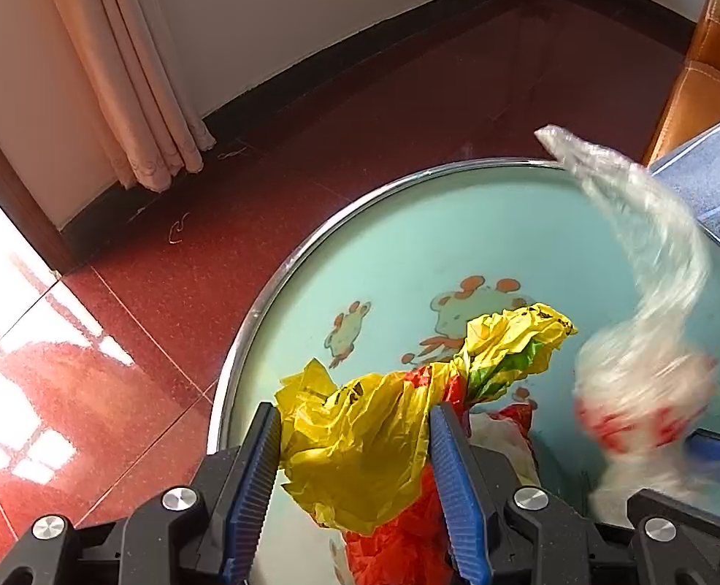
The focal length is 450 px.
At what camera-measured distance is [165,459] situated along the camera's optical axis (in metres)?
0.682

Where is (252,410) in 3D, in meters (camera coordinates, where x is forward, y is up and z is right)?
(0.124, -0.034, -0.031)

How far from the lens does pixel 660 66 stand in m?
1.442

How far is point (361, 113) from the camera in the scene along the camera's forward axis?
3.850 feet

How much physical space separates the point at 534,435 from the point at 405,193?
23.9cm

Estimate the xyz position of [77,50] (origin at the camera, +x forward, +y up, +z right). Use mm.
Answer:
(589, 429, -493)

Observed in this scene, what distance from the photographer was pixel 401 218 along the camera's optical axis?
165 mm

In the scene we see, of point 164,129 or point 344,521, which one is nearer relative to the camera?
point 344,521

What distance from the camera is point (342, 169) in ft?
3.442

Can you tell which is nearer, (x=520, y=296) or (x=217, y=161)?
(x=520, y=296)

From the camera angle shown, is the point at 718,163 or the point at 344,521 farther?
the point at 718,163

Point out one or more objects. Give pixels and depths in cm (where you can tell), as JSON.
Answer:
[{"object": "crumpled yellow plastic bag", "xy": [375, 437], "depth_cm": 11.0}, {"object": "round light-green glass table", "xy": [412, 255]}, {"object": "clear bag", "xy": [645, 350]}]

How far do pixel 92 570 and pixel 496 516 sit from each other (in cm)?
7.5

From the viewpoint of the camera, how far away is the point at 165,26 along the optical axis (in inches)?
26.11

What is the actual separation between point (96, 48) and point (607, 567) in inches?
33.42

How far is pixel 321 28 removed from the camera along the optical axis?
44.26 inches

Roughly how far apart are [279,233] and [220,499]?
0.893 m

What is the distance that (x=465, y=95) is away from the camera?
123.6cm
